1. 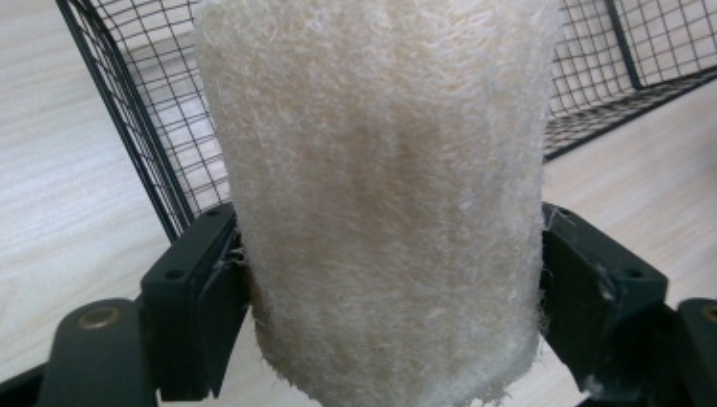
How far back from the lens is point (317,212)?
~53mm.
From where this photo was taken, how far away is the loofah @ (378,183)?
~51mm.
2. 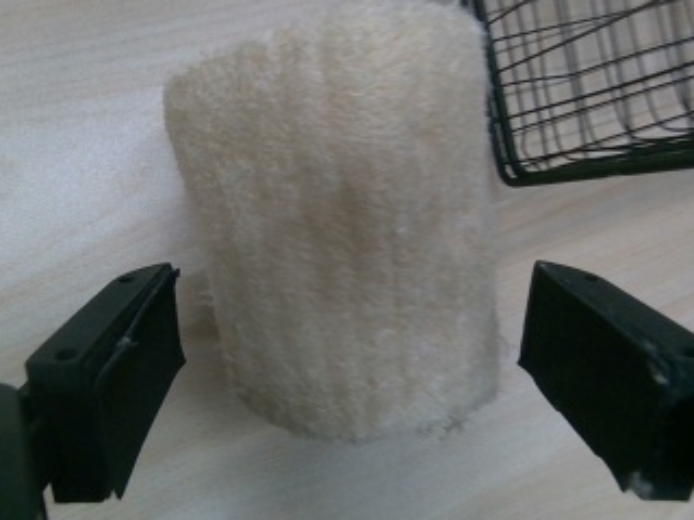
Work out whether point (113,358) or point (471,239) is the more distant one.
Point (471,239).
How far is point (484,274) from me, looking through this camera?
~93mm.
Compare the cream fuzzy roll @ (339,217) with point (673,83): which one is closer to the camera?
The cream fuzzy roll @ (339,217).
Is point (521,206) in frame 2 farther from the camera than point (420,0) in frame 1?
Yes.
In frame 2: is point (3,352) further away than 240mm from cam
No.
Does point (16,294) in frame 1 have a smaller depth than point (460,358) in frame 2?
No.
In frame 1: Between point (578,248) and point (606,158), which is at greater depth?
Point (606,158).
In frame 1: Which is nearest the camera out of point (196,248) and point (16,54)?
Point (196,248).
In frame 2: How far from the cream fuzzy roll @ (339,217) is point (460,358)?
~36mm.
